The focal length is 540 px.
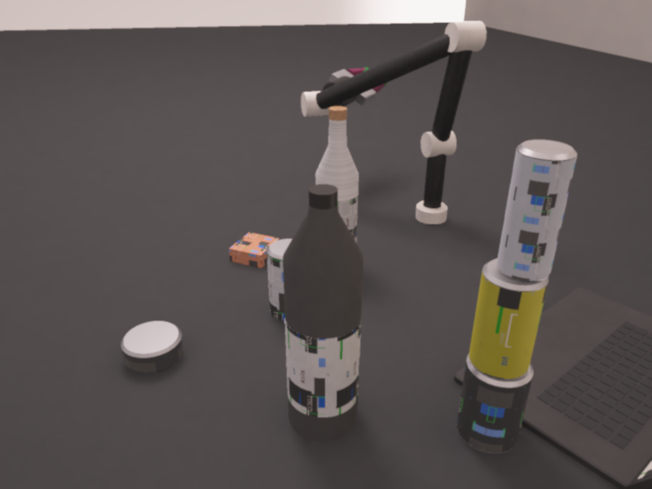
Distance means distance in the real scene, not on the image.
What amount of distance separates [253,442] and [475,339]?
293 mm

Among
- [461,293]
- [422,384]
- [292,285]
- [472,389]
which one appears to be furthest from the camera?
[461,293]

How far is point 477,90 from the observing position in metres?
2.483

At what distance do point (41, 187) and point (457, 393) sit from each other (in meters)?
1.174

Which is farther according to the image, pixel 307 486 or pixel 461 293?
pixel 461 293

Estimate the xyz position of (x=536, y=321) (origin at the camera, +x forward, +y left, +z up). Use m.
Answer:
(0.565, -0.220, -0.080)

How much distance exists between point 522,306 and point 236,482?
0.367 m

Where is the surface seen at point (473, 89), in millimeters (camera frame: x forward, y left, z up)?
(2499, -683, 716)

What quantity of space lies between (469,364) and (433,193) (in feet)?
2.017

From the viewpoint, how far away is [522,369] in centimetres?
58.9

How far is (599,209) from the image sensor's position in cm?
128.1

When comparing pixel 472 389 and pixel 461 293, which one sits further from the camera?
pixel 461 293

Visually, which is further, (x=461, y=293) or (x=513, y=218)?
(x=461, y=293)

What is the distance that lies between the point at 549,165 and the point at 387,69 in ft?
2.188

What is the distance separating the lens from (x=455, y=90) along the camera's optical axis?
3.436 ft

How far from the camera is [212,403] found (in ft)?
2.347

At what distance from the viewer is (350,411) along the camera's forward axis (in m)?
0.658

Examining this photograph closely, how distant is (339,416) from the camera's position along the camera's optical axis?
645 millimetres

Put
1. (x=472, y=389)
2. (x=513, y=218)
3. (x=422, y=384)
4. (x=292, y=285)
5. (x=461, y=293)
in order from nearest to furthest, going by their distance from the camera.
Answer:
(x=513, y=218)
(x=292, y=285)
(x=472, y=389)
(x=422, y=384)
(x=461, y=293)

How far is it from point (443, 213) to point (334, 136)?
0.391 meters

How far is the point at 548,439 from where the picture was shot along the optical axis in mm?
655

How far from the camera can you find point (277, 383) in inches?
29.49

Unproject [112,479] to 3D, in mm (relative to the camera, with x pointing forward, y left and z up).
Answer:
(609, 240, -264)
